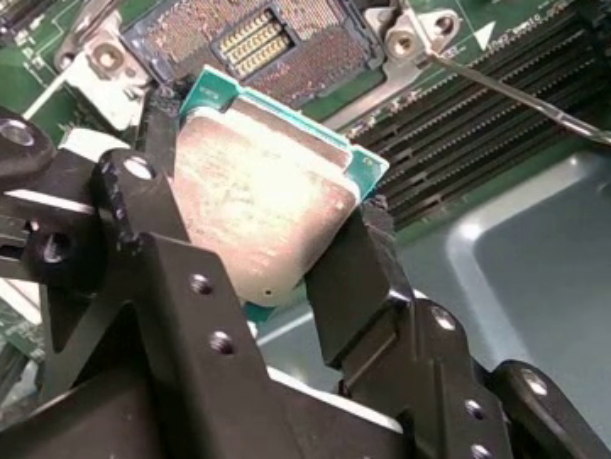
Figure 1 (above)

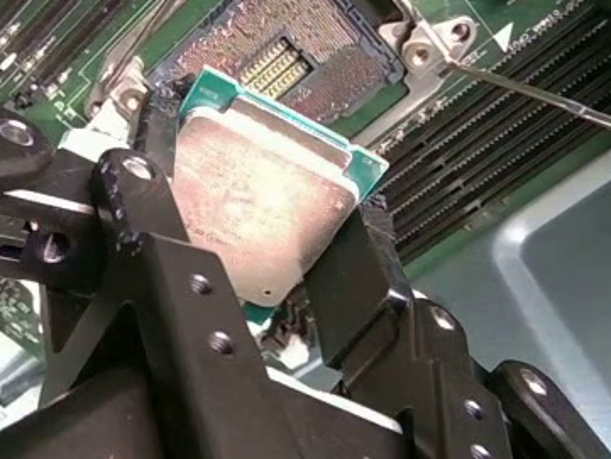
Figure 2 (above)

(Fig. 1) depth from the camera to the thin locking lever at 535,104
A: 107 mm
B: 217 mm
B
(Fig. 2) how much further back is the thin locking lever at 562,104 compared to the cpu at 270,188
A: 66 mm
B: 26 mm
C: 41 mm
B
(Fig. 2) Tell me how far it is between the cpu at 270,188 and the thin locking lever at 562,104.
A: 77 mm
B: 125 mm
A
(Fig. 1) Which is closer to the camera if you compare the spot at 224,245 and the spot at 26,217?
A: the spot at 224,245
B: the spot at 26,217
B
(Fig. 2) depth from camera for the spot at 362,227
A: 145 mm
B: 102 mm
A
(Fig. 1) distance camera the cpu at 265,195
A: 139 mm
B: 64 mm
A
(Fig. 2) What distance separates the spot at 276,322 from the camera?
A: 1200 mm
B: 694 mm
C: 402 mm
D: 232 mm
D
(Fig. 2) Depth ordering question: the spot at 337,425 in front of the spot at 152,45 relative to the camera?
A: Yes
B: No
A
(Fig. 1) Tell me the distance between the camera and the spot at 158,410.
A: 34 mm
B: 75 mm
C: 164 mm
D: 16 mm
B
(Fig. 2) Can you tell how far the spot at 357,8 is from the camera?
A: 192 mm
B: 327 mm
A
